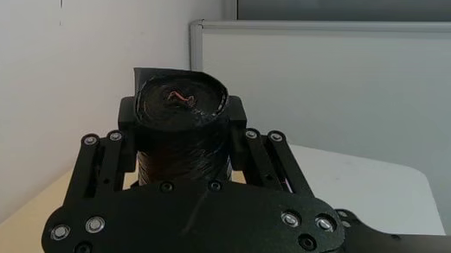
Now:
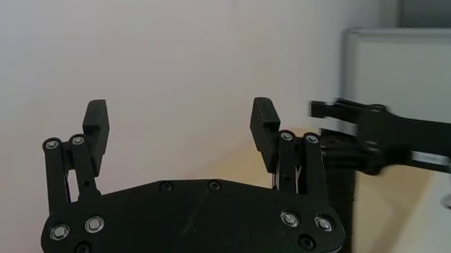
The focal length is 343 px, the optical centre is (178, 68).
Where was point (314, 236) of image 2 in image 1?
on the gripper
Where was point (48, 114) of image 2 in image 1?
out of view
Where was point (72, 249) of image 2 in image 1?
on the gripper
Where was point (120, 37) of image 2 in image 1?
out of view
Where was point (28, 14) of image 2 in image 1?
out of view
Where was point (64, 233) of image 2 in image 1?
on the gripper
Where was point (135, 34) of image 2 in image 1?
out of view
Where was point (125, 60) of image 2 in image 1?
out of view
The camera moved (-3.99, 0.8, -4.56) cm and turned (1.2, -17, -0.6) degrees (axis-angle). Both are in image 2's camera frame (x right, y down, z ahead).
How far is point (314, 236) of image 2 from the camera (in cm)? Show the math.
In image 1: it moves with the camera, so can't triangulate
Estimated depth: about 10.7 cm
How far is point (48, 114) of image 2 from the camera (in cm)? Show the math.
In image 1: out of view, so can't triangulate
Estimated depth: about 37.7 cm
